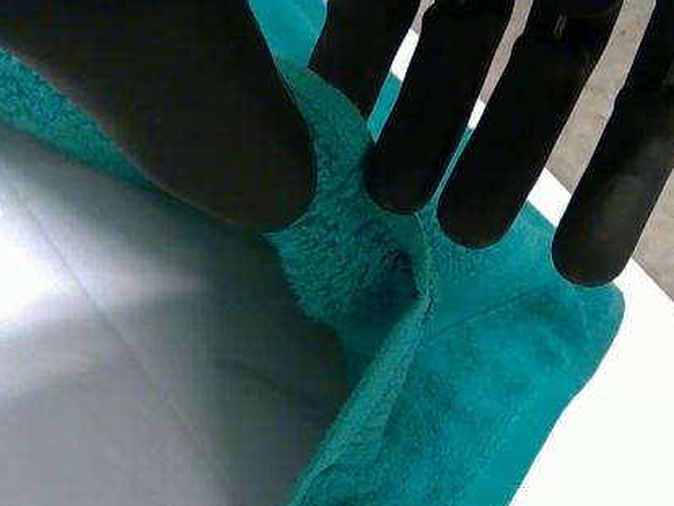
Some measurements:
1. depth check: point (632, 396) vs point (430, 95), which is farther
Point (632, 396).
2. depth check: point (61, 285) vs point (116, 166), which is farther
Point (116, 166).
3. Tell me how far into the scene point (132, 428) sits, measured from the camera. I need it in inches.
6.3 inches.
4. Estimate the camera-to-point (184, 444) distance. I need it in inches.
6.4 inches.
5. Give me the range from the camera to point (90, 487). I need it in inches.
5.6 inches.
